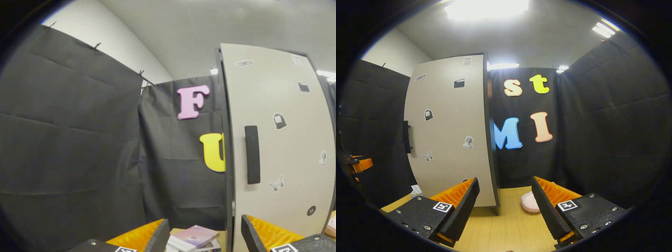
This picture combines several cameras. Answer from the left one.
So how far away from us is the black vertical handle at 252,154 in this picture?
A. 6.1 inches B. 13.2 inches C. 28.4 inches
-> B.
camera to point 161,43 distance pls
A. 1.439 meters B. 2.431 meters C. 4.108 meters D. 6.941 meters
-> B.
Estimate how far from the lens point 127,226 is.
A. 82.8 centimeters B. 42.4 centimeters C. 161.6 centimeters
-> A.
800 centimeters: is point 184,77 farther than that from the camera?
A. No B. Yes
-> A.
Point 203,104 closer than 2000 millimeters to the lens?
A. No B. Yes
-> B.
